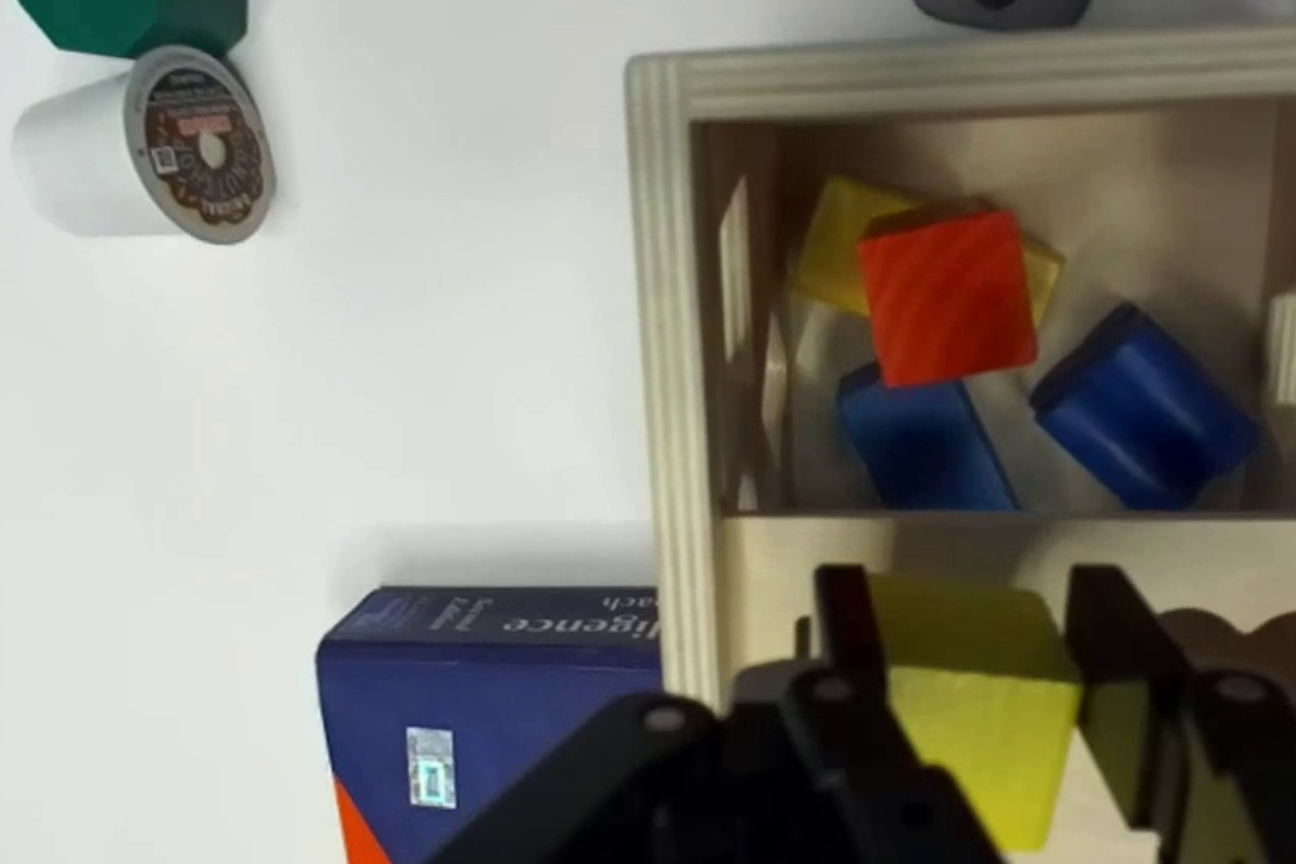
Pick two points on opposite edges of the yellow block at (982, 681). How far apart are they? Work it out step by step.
Real size ~ 4.0 cm
Edge pixels: (965, 582), (1013, 854)
Size in pixels = sqrt((1013 - 965)**2 + (854 - 582)**2) = 276 px
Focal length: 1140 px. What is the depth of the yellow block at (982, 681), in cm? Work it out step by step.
Distance = focal length * real size / size in pixels = 1140 * 4.0 / 276 = 16.5 cm
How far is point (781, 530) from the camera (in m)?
0.209
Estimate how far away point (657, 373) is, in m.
0.187
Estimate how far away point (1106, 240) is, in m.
0.292
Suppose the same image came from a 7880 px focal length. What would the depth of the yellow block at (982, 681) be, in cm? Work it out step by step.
Distance = focal length * real size / size in pixels = 7880 * 4.0 / 276 = 114.2 cm
